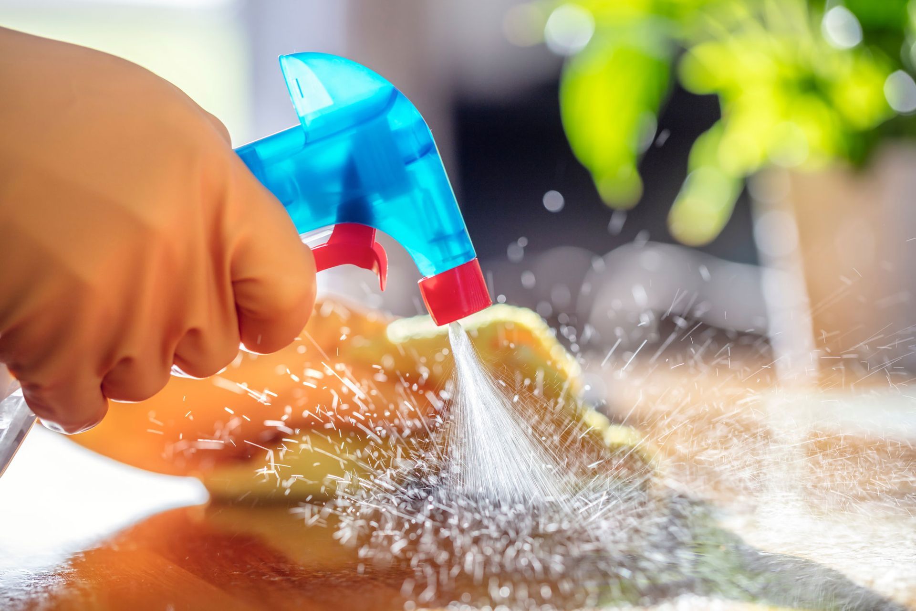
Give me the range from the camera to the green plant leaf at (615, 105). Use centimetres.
Roughly 35.4 cm.
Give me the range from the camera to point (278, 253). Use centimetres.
Roughly 22.5 cm.
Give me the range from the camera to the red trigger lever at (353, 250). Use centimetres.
Roughly 25.4 cm.
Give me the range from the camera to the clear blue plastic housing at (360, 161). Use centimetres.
Roughly 24.2 cm.
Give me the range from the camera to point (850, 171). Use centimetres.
Roughly 46.6 cm.
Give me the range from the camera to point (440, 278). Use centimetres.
Roughly 24.7 cm.
